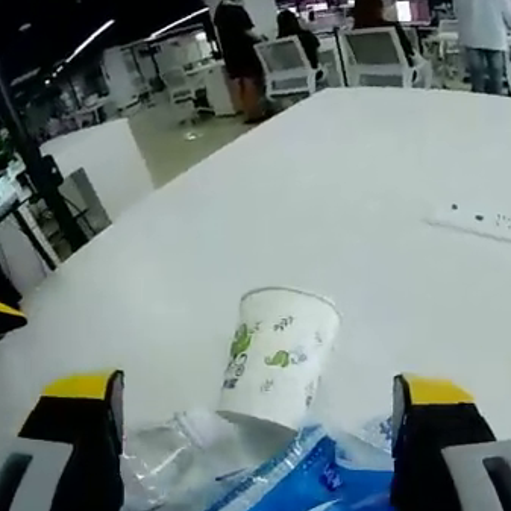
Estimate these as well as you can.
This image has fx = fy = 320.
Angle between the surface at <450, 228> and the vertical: 90°
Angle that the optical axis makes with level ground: 37°
